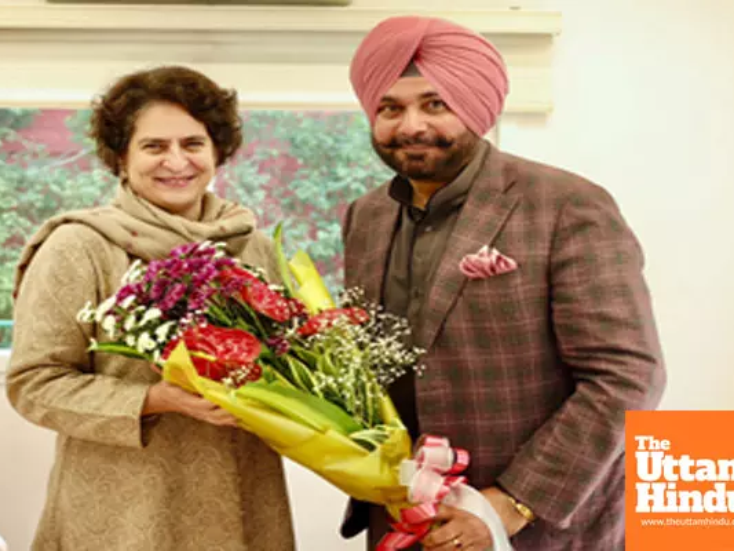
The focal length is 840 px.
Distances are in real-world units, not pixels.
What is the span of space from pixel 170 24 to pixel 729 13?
6.16 ft

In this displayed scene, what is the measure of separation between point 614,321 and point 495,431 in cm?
31

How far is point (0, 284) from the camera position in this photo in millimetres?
3106

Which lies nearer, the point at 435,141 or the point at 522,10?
the point at 435,141

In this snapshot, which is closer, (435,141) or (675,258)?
(435,141)

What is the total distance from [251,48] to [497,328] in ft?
5.33

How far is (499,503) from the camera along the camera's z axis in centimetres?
153

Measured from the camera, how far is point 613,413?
4.93ft

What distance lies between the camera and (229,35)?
2780mm

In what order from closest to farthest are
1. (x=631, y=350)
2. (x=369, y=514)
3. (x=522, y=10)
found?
(x=631, y=350)
(x=369, y=514)
(x=522, y=10)

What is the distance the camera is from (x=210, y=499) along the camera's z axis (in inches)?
64.5

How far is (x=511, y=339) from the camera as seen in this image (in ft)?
5.15

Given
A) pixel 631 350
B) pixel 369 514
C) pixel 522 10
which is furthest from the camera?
pixel 522 10

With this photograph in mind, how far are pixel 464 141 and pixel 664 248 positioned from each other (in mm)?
1526

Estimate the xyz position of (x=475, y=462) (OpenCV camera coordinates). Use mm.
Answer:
(208, 357, 1603)

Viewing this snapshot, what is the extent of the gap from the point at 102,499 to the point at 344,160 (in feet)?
5.69

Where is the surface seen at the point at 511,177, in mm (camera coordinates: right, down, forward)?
(282, -192, 1636)

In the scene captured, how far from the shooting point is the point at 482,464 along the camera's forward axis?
5.25 ft

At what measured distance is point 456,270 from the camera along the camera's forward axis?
1580mm

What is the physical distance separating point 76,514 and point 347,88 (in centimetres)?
172

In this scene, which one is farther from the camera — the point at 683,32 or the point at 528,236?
the point at 683,32

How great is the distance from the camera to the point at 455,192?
5.39 ft

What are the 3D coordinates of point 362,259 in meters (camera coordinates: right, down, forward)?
(-0.01, -0.03, 1.82)
